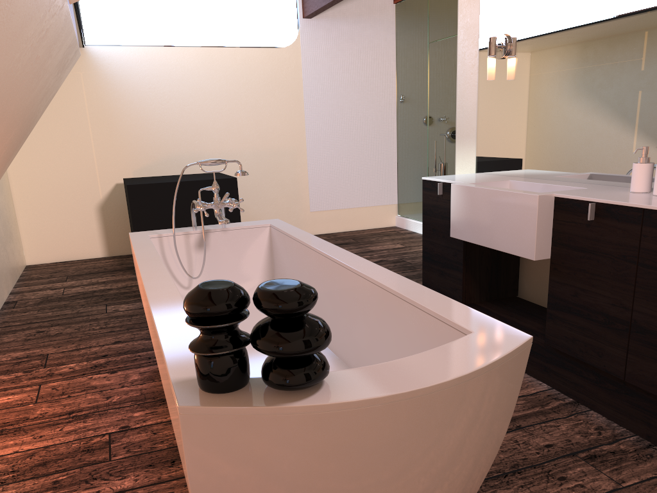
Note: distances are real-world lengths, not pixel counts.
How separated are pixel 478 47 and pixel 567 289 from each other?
5.30ft

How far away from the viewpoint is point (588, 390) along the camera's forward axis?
2.29 metres

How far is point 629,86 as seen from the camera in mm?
2299

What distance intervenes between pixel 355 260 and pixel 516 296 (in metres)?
1.37

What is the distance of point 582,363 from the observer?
90.3 inches

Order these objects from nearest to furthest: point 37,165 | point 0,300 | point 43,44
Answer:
1. point 43,44
2. point 0,300
3. point 37,165

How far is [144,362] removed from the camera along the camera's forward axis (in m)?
2.94

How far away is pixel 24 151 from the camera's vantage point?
16.7ft

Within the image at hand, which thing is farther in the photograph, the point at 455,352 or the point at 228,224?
the point at 228,224

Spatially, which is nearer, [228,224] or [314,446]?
[314,446]

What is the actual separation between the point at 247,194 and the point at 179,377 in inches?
192

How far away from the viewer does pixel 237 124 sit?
5716 mm

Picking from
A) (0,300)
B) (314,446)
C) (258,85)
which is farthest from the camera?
(258,85)

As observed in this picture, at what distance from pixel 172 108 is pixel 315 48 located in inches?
62.4

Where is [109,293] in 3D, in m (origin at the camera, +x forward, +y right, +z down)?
(4.25, -1.64, 0.18)

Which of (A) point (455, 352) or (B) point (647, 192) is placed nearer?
(A) point (455, 352)

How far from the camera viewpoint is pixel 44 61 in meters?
2.07

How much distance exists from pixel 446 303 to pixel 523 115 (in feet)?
5.66

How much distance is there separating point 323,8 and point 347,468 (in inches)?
198

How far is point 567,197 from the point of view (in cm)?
219

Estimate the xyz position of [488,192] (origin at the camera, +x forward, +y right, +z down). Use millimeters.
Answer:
(2525, 711, -342)

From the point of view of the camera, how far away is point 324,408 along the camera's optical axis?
103 centimetres

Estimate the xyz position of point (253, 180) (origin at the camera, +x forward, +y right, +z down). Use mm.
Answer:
(5894, -782, -918)
